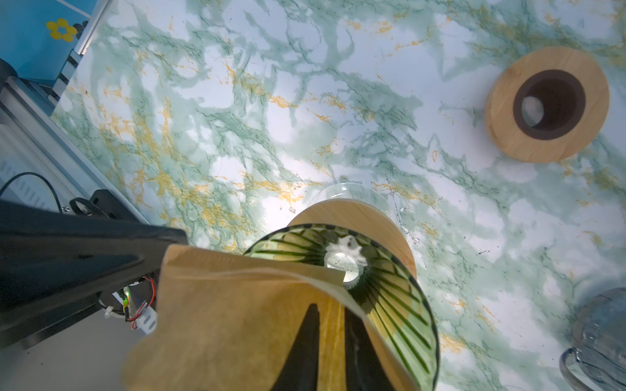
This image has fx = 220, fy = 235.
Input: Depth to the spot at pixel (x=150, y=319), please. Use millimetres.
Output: ~322 mm
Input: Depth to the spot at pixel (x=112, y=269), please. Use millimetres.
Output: ~79 mm
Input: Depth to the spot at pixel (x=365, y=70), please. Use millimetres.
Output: ~253 mm
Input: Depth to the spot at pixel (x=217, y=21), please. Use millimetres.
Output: ~273 mm
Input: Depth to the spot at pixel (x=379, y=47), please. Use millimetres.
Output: ~248 mm
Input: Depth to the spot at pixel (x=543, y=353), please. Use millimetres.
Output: ~250 mm
